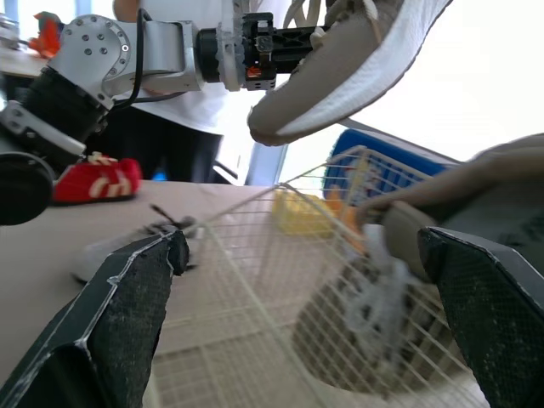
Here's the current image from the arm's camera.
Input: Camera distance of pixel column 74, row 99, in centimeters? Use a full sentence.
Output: Relative to the camera, pixel column 74, row 99 sits at a depth of 27.9 centimeters.
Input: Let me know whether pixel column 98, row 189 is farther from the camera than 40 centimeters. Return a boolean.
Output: True
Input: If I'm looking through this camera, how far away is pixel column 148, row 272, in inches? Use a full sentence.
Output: Along the camera's viewing axis, pixel column 148, row 272 is 3.2 inches out.
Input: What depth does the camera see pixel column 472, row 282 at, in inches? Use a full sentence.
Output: Relative to the camera, pixel column 472, row 282 sits at a depth of 3.1 inches.
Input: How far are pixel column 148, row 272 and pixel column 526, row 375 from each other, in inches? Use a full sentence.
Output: Measured point to point, pixel column 148, row 272 and pixel column 526, row 375 are 3.2 inches apart.
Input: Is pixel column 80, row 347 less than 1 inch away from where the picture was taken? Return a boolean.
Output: False
